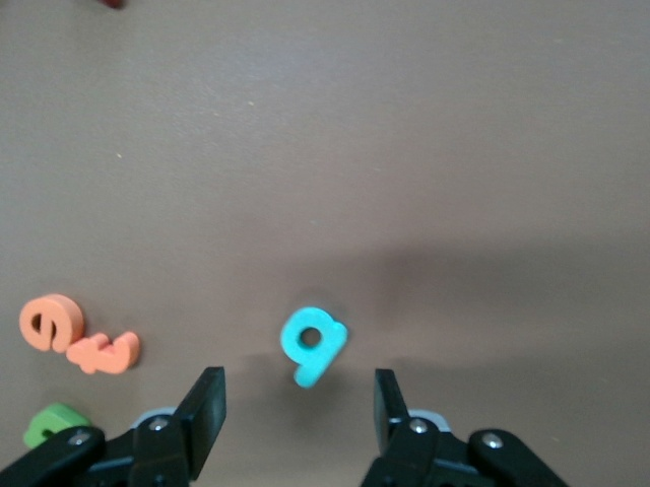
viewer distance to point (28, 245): 18 centimeters
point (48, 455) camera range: 10 centimeters
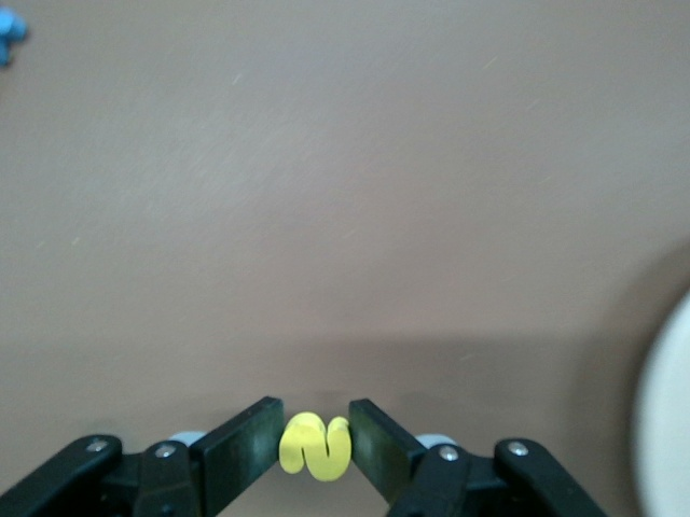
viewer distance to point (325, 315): 19 centimeters
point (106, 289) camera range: 19 centimeters
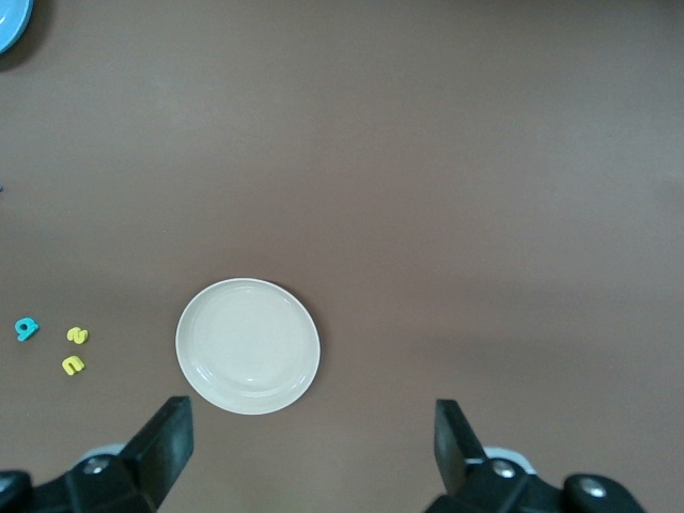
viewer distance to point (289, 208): 55 centimeters
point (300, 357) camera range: 58 centimeters
